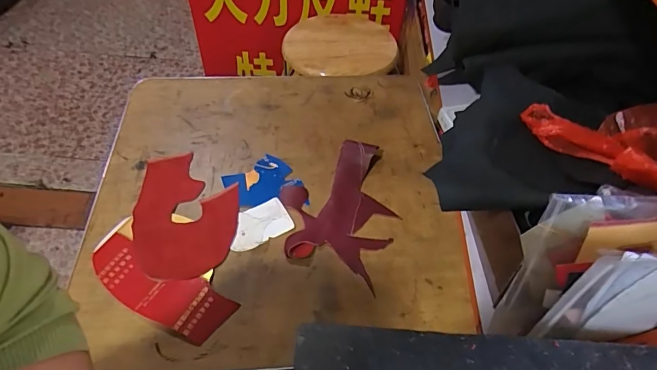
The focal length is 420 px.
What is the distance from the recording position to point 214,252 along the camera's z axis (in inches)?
24.16

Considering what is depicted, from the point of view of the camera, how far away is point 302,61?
97.8cm

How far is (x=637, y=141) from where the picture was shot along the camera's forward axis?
0.45 metres

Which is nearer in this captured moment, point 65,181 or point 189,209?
point 189,209

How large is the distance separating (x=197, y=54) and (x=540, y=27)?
1528 mm

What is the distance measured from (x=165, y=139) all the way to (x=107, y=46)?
4.794 feet

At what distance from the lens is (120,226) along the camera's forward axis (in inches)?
24.92

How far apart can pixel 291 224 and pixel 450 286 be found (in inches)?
10.19

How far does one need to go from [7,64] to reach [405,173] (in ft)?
6.17

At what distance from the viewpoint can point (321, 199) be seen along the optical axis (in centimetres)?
69.7

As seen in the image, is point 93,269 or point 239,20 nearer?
point 93,269

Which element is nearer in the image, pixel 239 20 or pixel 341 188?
pixel 341 188

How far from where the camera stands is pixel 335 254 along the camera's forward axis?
63.2cm

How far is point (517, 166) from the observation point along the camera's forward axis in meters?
0.46

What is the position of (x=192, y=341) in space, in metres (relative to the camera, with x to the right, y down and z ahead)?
(-0.174, 0.201, 0.532)

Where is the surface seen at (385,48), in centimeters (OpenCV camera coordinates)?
(14.6, -35.0, 106.5)

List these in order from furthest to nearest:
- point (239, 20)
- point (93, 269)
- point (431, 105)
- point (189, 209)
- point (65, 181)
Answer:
1. point (65, 181)
2. point (239, 20)
3. point (431, 105)
4. point (189, 209)
5. point (93, 269)

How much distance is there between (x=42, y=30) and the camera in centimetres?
196.4

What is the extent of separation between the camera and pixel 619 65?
1.993ft

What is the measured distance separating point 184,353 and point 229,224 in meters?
0.20

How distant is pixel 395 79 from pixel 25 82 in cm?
157.3

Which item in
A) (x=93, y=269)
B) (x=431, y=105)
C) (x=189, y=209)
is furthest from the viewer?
(x=431, y=105)

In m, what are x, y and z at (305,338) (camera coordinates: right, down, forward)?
(-0.017, 0.113, 0.304)
